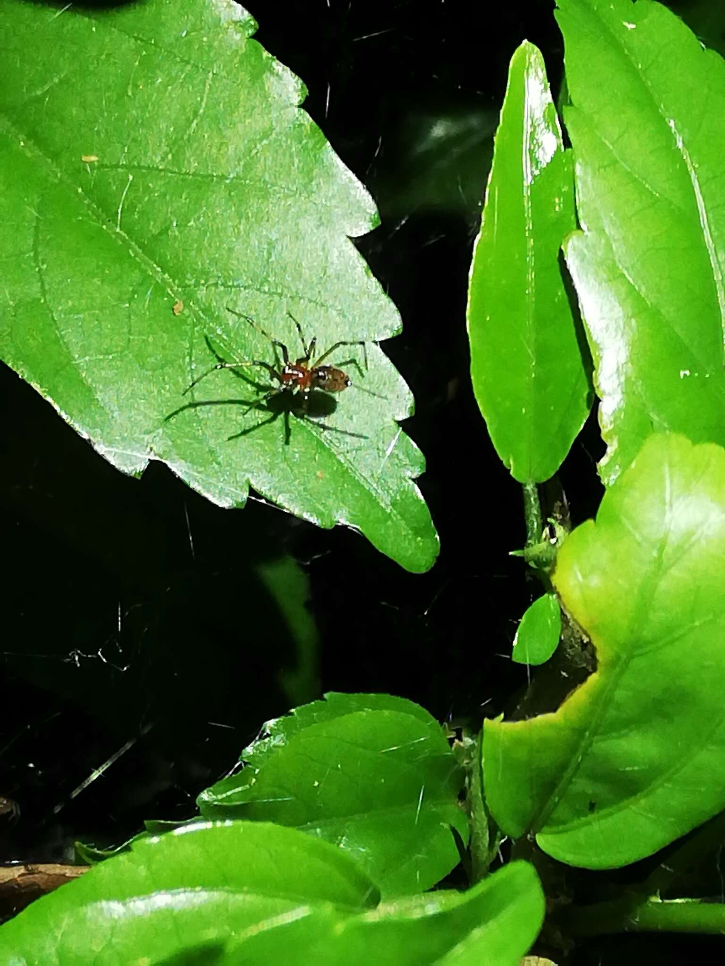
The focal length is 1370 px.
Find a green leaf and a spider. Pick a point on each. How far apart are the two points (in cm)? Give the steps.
Green leaf: pixel (526, 285), depth: about 11.2 cm
Spider: pixel (288, 376), depth: about 12.3 cm
Offset in the image plane: about 2.1 cm
Depth offset = 12.3 - 11.2 = 1.1 cm
Straight-line distance = sqrt(offset in the image plane^2 + depth offset^2) = sqrt(2.1^2 + 1.1^2) = 2.4 cm
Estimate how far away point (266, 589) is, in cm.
14.3
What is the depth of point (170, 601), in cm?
14.4
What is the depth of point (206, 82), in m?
0.111
